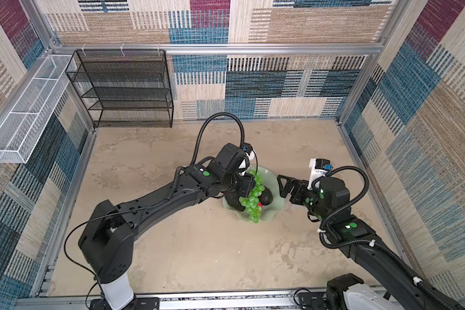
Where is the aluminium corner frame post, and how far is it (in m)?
(359, 92), 1.124 m
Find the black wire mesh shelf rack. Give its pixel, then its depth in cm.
(119, 88), 112.3 cm
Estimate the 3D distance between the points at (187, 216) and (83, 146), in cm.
62.5
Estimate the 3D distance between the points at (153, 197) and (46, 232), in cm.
64.1
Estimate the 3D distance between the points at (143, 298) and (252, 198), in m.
0.43
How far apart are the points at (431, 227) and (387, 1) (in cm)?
73.4
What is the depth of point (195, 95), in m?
1.17
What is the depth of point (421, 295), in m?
0.45
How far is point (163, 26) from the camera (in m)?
0.92
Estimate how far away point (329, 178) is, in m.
0.65
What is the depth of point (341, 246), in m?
0.58
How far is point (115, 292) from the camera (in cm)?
57.8
